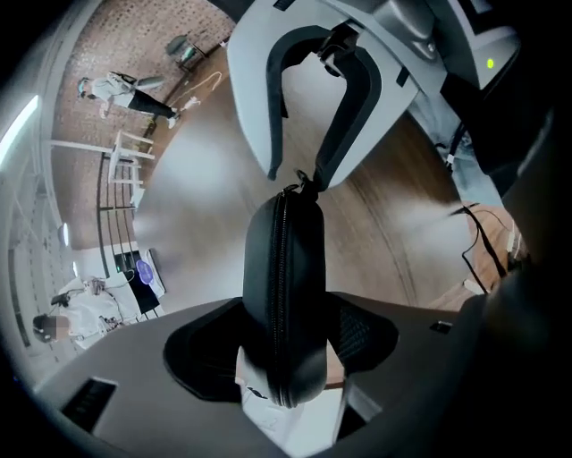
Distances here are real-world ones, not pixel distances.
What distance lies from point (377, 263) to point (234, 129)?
426 mm

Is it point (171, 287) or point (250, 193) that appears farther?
point (171, 287)

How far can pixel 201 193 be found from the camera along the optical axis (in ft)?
1.086

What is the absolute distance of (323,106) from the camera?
0.212 meters

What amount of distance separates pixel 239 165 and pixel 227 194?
0.237ft

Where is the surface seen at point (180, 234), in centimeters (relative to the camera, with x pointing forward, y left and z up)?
(38.1, 33.4, -3.5)

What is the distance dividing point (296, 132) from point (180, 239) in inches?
17.93

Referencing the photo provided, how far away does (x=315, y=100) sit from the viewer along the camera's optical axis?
21.5 cm

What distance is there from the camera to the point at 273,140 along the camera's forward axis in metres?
0.077

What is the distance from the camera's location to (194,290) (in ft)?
1.263

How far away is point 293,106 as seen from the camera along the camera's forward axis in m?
0.231

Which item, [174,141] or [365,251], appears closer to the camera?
[365,251]

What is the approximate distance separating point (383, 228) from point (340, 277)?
0.119m

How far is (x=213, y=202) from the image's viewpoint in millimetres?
318

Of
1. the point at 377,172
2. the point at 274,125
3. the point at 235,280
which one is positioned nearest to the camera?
the point at 274,125

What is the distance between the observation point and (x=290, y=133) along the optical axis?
23.9 cm

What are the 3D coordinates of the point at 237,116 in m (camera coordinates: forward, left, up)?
(0.277, 0.112, 0.271)

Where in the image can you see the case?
(299,269)
